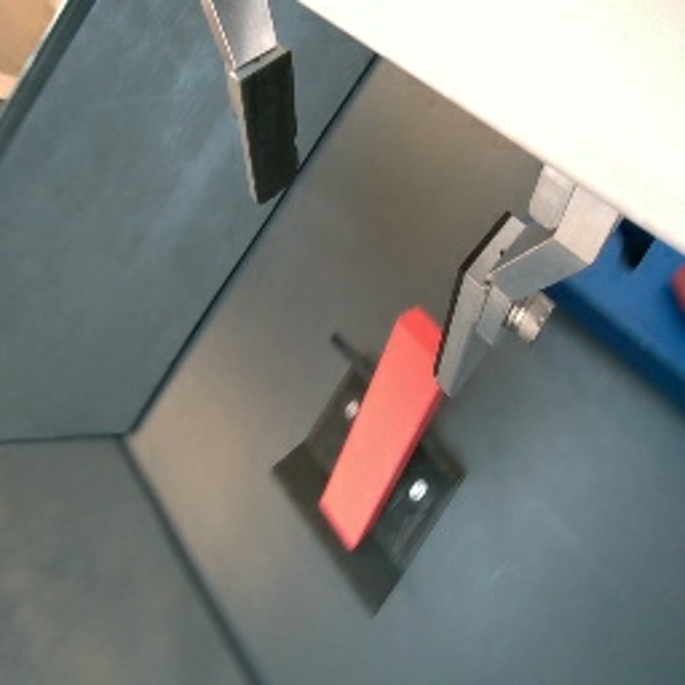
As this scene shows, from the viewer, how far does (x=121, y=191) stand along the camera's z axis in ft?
1.29

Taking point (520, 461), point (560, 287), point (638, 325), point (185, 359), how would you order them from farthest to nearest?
1. point (185, 359)
2. point (520, 461)
3. point (560, 287)
4. point (638, 325)

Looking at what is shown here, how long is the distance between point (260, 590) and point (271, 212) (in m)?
0.28

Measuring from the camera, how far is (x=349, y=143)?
423 millimetres

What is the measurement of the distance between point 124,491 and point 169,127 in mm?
275

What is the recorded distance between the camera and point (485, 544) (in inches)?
12.88

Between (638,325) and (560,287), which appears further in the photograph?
(560,287)

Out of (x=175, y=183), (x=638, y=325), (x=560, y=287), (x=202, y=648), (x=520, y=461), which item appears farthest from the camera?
(x=175, y=183)

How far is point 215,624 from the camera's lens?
1.243 ft

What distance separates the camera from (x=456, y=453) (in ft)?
1.13

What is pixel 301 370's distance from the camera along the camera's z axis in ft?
1.31

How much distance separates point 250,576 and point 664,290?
368 millimetres

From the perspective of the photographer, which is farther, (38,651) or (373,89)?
(373,89)

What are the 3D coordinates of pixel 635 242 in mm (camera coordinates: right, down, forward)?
(224, -56, 308)

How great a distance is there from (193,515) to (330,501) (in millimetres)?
158

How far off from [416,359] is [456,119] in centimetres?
22.4

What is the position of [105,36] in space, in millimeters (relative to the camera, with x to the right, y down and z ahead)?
(-201, -202, 363)

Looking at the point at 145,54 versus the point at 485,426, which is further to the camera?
the point at 145,54

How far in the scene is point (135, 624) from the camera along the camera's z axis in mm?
362

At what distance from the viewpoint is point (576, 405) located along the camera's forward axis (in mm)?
323

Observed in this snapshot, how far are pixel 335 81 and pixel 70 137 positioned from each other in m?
0.25

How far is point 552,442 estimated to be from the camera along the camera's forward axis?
32.4cm

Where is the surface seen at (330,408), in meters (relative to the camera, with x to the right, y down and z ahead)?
(-0.004, 0.045, 0.378)
